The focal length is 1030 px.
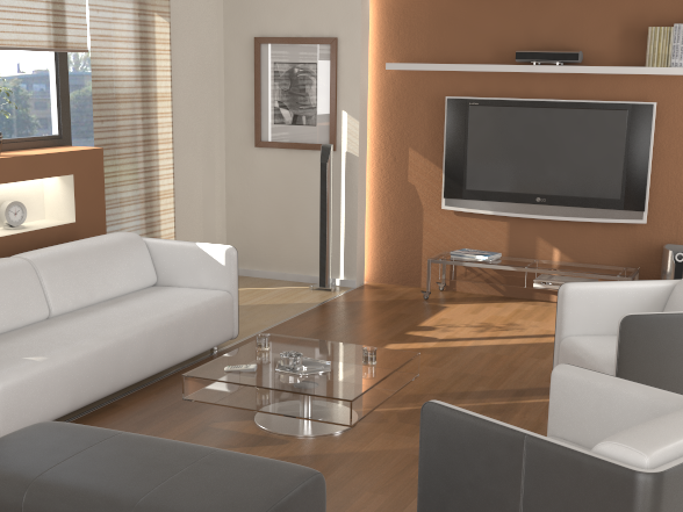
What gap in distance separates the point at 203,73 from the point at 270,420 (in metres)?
4.01

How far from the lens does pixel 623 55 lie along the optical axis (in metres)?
7.60

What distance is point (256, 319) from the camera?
7.34 m

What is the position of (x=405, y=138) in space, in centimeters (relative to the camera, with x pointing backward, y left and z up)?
(-838, -52, 94)

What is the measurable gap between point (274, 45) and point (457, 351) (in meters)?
3.23

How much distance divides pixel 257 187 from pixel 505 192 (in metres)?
2.11

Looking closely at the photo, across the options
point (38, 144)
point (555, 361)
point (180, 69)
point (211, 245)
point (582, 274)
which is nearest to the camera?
point (555, 361)

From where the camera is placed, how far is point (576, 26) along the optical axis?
303 inches

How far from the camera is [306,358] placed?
5.26 m

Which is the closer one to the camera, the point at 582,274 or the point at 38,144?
the point at 38,144

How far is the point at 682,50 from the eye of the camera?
7274 mm

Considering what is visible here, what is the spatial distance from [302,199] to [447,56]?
1.64m

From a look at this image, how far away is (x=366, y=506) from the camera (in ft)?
13.7

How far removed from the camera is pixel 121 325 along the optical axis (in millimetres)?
5565

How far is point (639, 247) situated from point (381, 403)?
3546 mm

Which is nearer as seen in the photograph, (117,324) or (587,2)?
(117,324)

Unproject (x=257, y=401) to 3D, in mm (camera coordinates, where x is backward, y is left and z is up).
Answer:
(-4965, 408, -704)

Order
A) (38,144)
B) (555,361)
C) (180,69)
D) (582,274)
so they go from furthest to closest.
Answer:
(180,69)
(582,274)
(38,144)
(555,361)

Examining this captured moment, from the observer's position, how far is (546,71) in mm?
7650

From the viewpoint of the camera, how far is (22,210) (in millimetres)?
6597

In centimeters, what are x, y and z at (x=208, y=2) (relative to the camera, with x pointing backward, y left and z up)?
(-838, 106, 202)

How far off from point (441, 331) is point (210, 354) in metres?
1.65

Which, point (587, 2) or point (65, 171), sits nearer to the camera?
point (65, 171)
